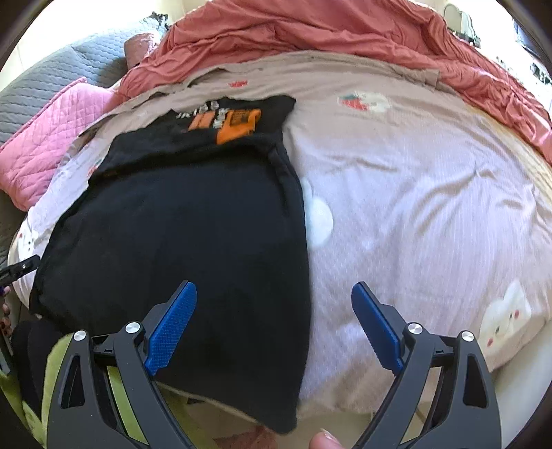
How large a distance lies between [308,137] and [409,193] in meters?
0.142

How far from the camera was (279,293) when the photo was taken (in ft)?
0.443

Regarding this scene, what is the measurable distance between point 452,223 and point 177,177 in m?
0.303

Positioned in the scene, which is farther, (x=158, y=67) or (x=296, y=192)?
(x=158, y=67)

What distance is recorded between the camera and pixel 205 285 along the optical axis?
145 mm

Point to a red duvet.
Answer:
(328, 31)

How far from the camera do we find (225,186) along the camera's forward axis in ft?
0.675

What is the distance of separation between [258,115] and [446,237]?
284 millimetres

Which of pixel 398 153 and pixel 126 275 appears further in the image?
pixel 398 153

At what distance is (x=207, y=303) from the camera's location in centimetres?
13.8

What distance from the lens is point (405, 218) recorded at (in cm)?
15.8

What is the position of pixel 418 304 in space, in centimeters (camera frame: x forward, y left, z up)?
(11.9, -10.4, -5.6)

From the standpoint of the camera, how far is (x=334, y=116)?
277 millimetres

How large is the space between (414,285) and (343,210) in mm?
86

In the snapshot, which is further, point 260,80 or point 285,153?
point 260,80

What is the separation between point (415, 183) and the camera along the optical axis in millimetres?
180

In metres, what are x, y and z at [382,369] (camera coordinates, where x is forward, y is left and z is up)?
(0.101, -0.070, -0.092)

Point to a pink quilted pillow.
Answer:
[48,131]

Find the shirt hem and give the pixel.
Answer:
(281, 420)

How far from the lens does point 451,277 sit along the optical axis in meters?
0.122
